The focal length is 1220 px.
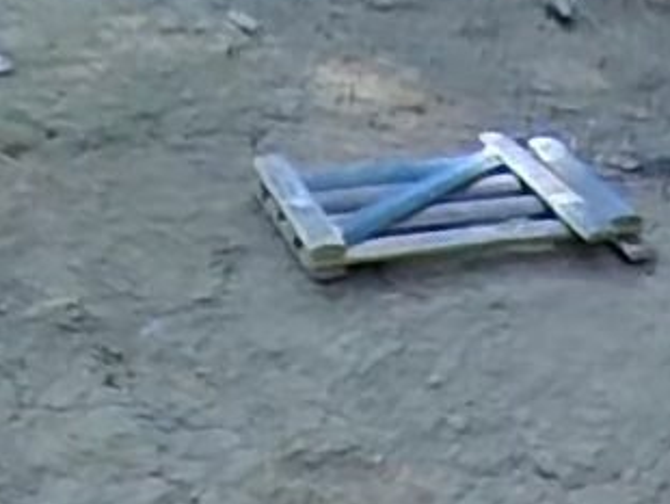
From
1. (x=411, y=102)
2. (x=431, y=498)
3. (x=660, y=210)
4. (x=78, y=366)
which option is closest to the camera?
(x=431, y=498)

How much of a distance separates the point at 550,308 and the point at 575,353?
76 millimetres

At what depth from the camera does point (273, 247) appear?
1.174 m

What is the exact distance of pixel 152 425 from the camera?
92.2 cm

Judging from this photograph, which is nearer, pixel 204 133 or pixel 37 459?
pixel 37 459

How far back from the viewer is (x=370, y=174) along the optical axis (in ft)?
4.215

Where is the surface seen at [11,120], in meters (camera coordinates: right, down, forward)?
(-0.364, -0.147, 1.441)

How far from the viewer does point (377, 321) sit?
106.6 cm

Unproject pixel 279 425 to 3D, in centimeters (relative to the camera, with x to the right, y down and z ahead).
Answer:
(-4.2, 13.0, 92.0)

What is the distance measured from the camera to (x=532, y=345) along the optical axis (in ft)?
3.374

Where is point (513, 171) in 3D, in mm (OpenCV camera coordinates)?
(188, -84, 1293)

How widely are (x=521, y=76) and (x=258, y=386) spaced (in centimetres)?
85.3

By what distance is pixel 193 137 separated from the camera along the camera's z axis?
1426 mm

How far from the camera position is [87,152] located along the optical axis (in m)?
1.378

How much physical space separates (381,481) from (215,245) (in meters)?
0.384

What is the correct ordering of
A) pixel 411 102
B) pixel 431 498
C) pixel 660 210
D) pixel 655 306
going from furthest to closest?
1. pixel 411 102
2. pixel 660 210
3. pixel 655 306
4. pixel 431 498

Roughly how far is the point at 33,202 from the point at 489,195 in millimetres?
448

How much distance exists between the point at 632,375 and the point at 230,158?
530 mm

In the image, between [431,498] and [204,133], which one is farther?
[204,133]

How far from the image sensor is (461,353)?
1019 millimetres

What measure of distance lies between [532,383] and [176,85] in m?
0.762

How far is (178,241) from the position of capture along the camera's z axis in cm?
118.4

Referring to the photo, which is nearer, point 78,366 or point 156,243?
point 78,366
